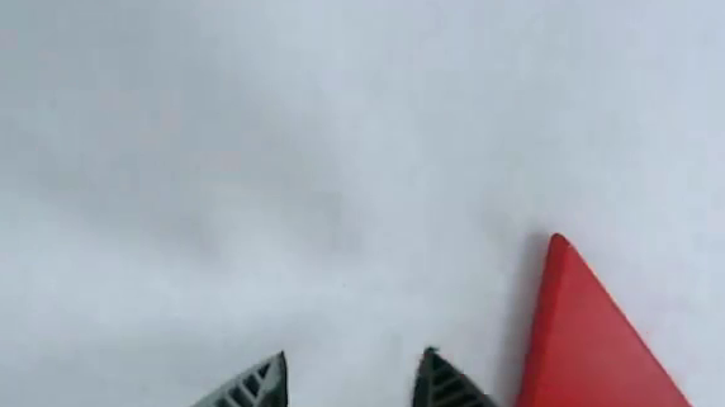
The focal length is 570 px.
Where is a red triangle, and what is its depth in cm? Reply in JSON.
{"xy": [598, 400], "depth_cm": 15.4}
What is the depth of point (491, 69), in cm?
12.9
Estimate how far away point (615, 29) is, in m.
0.127
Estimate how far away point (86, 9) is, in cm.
12.4
